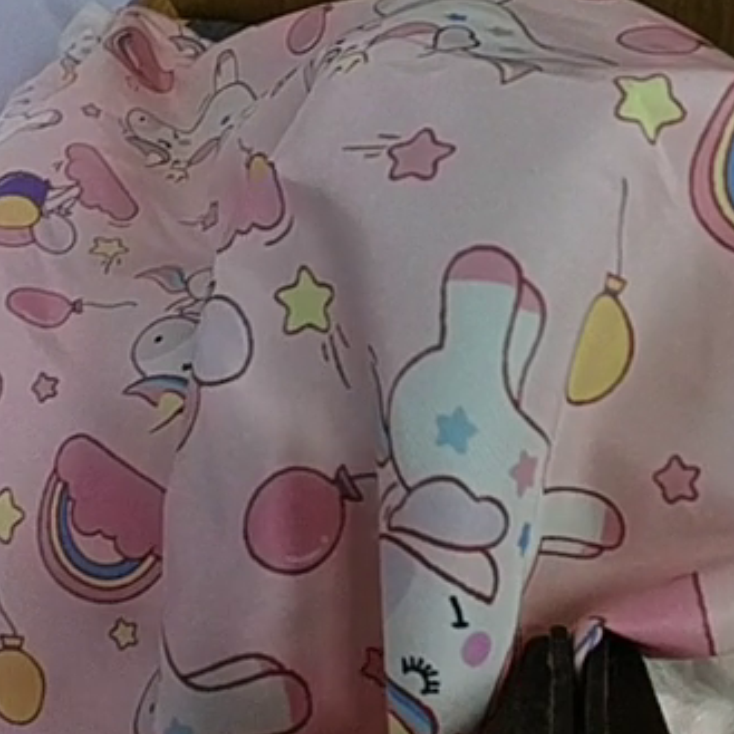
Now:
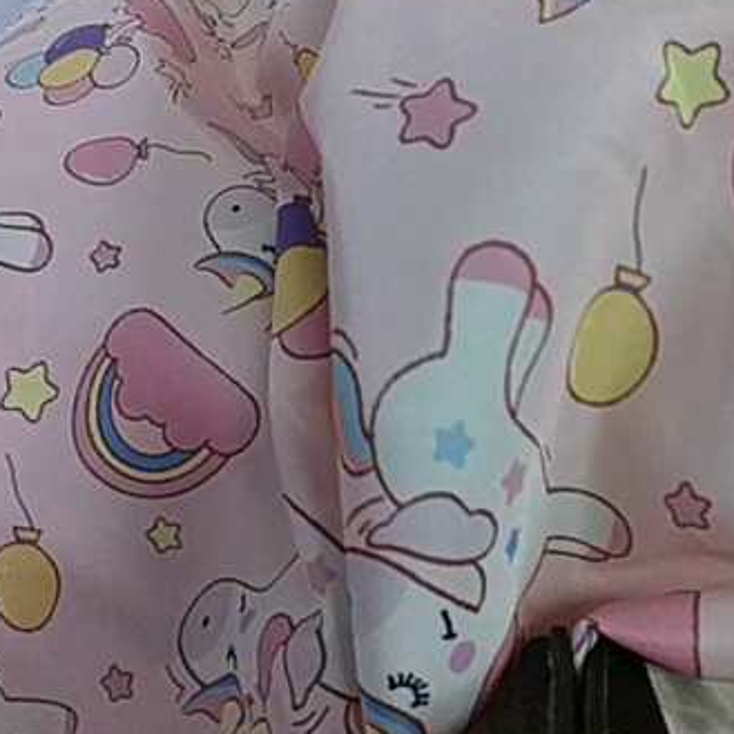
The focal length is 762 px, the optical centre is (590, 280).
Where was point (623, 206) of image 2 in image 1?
moved
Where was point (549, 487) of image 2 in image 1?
moved
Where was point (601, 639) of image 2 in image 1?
moved
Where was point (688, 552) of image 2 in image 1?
moved
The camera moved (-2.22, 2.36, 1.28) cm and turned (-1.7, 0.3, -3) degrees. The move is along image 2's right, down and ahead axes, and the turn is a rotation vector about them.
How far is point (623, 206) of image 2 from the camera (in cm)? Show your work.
Match in image 1: it moved, so can't triangulate
Depth ≈ 9.6 cm
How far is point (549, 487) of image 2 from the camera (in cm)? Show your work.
Match in image 1: it moved, so can't triangulate
Depth ≈ 9.1 cm
